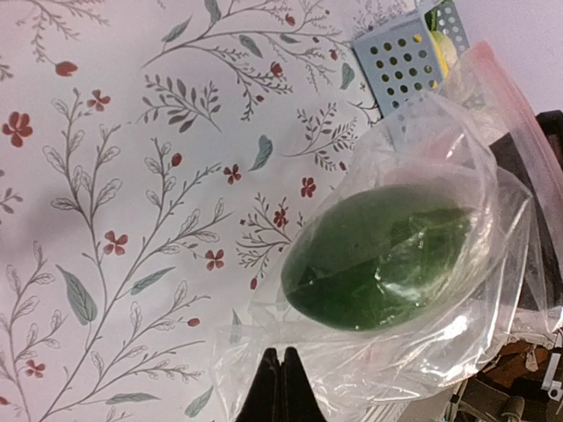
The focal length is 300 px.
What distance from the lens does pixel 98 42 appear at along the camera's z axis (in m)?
0.126

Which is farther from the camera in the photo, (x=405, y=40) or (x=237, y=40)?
(x=405, y=40)

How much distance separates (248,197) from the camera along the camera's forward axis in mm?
196

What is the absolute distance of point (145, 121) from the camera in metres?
0.149

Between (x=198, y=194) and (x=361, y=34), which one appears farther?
(x=361, y=34)

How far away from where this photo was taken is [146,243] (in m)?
0.152

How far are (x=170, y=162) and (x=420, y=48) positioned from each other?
0.226 meters

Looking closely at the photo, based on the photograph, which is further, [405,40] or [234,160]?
[405,40]

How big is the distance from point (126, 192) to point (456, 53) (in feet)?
1.471

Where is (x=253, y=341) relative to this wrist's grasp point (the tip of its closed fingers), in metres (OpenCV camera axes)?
(-0.018, 0.040, 0.099)

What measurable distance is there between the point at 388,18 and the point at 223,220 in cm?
34.4

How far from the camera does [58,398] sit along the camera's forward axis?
0.369ft

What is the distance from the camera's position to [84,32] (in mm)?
120

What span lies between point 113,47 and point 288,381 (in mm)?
175

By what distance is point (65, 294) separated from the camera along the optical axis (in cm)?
12.2

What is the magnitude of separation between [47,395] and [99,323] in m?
0.058

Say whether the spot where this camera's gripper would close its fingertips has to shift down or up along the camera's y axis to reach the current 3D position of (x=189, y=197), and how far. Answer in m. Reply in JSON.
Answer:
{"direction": "up", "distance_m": 0.058}

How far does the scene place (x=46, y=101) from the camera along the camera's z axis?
0.368ft

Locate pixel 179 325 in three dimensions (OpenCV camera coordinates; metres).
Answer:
(-0.060, 0.072, 0.165)

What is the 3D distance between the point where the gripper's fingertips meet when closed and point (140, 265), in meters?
0.098

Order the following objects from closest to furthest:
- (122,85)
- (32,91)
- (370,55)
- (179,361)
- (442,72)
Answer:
(32,91), (122,85), (179,361), (442,72), (370,55)

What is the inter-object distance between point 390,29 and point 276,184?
0.177 metres

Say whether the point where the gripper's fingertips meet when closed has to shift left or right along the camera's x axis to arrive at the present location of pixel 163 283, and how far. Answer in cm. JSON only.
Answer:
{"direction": "left", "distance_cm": 6.6}

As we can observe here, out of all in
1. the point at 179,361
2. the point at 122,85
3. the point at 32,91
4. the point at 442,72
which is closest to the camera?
the point at 32,91

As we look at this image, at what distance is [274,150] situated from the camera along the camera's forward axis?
0.685 feet

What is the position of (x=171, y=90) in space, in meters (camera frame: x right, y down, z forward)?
(-0.062, -0.067, 0.158)

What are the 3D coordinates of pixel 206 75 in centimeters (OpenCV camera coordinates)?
(-4.5, -8.2, 17.1)
